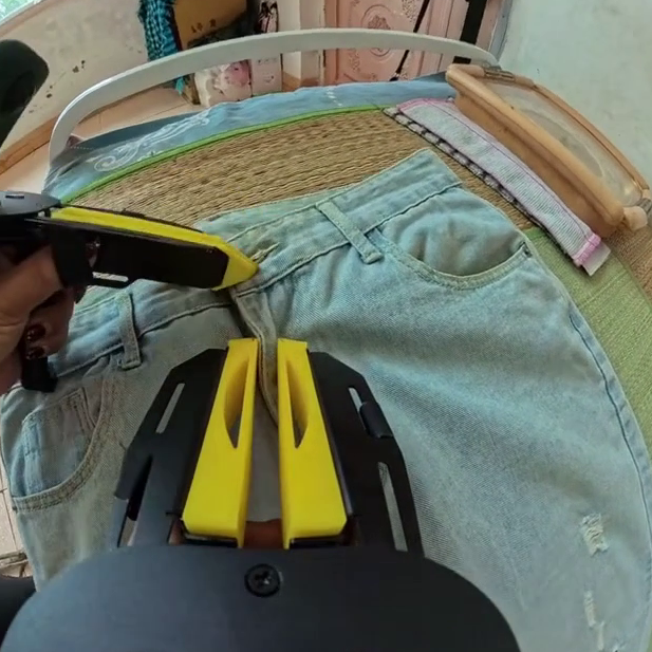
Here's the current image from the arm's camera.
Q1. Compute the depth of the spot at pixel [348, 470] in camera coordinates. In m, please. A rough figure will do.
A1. 0.07 m.

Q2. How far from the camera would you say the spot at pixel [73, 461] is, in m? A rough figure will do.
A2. 0.14 m.

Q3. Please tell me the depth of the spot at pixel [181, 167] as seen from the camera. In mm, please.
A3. 289 mm.

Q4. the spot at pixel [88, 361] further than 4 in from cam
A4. Yes.

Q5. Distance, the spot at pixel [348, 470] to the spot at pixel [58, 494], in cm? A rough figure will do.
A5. 20 cm.

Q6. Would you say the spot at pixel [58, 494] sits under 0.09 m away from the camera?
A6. No.

